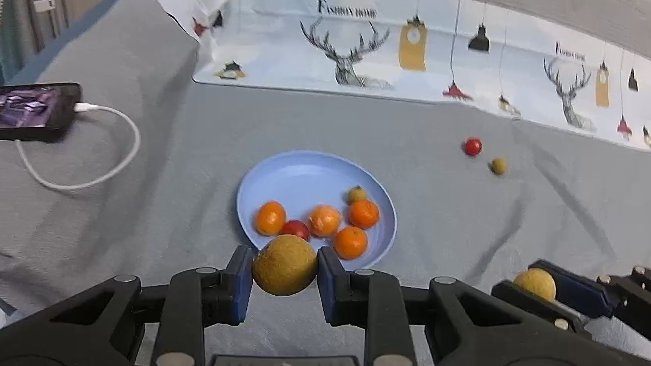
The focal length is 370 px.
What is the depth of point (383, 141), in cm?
58.5
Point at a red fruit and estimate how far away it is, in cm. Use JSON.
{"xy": [472, 145], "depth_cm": 57.9}
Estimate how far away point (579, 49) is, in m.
0.707
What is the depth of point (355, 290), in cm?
10.1
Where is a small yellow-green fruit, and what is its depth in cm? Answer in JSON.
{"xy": [533, 280], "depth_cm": 15.0}
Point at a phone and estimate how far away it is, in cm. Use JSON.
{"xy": [17, 112], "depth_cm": 27.9}
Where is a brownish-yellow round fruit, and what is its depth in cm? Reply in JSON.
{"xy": [285, 267], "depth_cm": 12.9}
